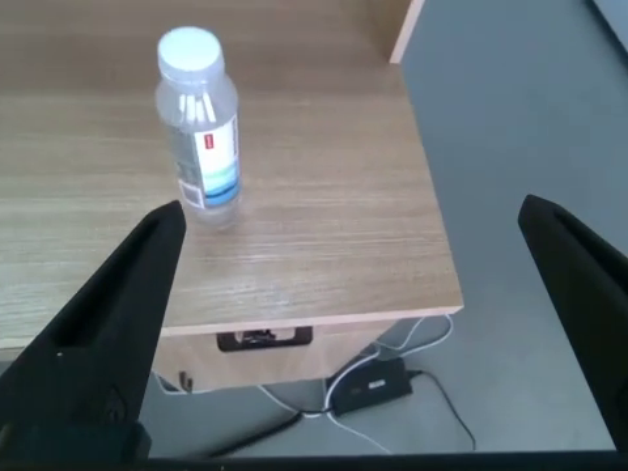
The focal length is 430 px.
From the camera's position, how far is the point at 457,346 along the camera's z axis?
116.5 centimetres

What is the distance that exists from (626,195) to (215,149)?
5.702ft

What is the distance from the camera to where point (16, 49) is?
0.472 metres

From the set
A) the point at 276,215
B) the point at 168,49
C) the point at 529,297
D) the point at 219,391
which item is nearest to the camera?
the point at 168,49

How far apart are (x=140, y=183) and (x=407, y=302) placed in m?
0.293

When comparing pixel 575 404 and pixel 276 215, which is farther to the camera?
pixel 575 404

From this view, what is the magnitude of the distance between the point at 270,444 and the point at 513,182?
1.156 m

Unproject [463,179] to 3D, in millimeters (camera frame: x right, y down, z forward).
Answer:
(512, -190, 1453)

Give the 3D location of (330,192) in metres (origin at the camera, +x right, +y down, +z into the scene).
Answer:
(0.018, -0.047, 0.469)

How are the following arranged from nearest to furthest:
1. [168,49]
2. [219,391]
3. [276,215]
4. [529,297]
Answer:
[168,49] < [276,215] < [219,391] < [529,297]

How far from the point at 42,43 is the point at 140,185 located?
218 millimetres

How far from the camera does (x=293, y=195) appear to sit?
0.459 m

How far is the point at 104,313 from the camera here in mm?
88

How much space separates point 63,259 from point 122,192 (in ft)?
0.272

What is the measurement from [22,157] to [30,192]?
42mm

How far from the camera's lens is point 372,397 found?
3.470 feet

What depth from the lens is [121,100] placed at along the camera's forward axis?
1.531ft

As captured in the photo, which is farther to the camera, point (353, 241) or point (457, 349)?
point (457, 349)

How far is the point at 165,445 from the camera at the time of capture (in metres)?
0.918

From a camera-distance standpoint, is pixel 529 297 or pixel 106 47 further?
pixel 529 297

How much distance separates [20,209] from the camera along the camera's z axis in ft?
1.304

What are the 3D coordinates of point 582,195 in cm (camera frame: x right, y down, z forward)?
(96.2, -14.3, 151.3)

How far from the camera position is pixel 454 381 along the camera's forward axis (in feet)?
3.665
